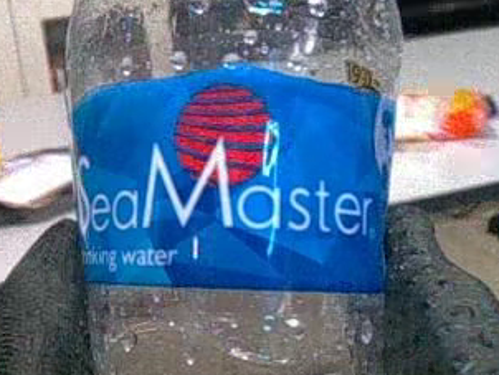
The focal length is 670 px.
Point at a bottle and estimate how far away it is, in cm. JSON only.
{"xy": [235, 32], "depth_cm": 8.2}
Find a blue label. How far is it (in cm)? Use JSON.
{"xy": [235, 177], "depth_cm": 7.7}
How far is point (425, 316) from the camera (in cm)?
7.6
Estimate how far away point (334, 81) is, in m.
0.082
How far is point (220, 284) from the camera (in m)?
0.078
